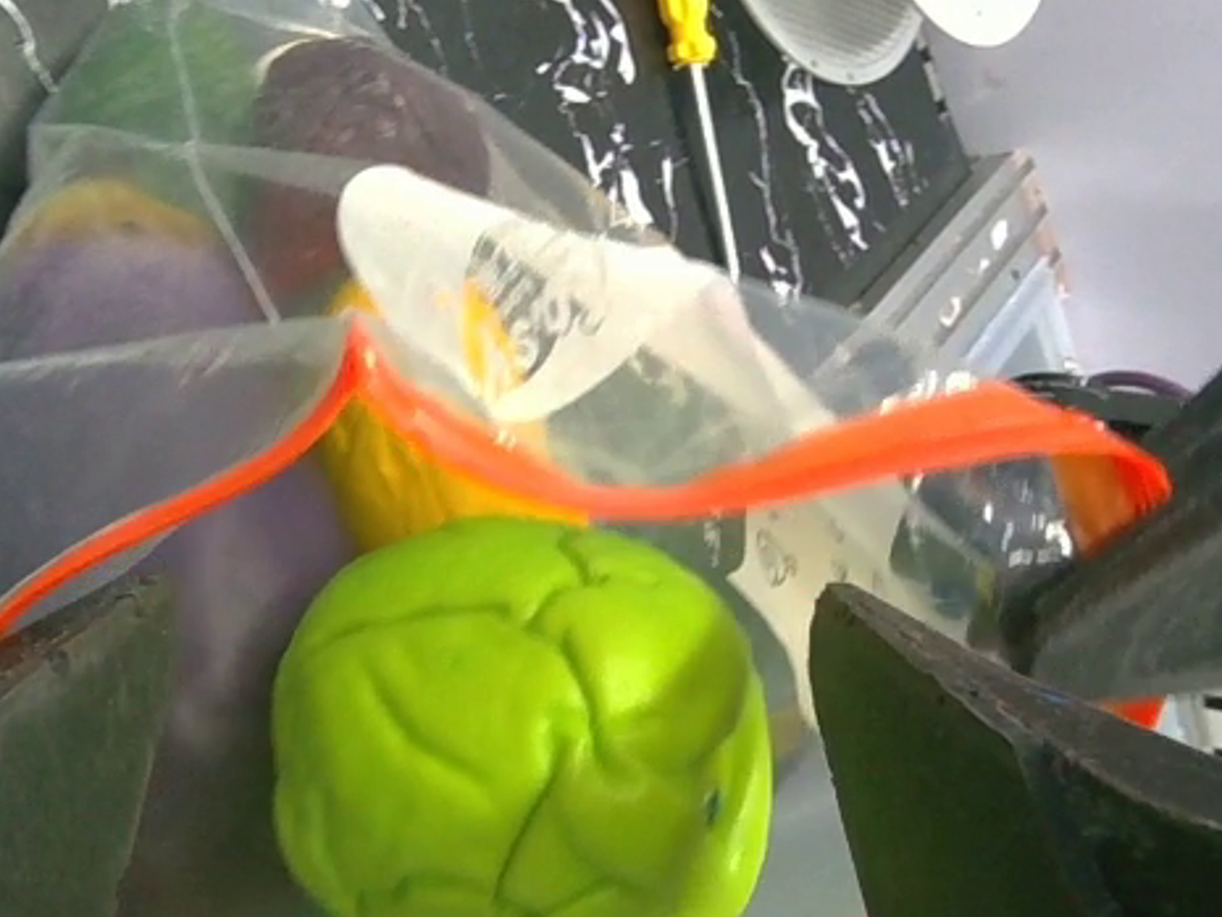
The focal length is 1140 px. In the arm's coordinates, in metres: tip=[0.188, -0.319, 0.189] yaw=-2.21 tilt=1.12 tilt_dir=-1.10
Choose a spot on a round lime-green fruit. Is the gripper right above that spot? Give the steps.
Round lime-green fruit: at (521, 700)
Going straight down, the gripper lands at: (470, 607)
Gap right in the image: about 0.001 m
Gap up in the image: about -0.011 m
Image right, in the arm's axes = (cos(yaw), sin(yaw)) = (cos(-2.21), sin(-2.21)) = (-0.597, -0.803)
Image up, in the arm's axes = (-sin(yaw), cos(yaw)) = (0.803, -0.597)
Move = gap right * image right + gap up * image up = 0.001 * (-0.597, -0.803) + (-0.011) * (0.803, -0.597) = (-0.009, 0.006) m
Target = tip + move = (0.188, -0.319) + (-0.009, 0.006) = (0.179, -0.313) m
Length of the move = sqrt((-0.009)^2 + 0.006^2) = 0.011 m
Lined up (within 0.02 m)? 0.011 < 0.02, so yes
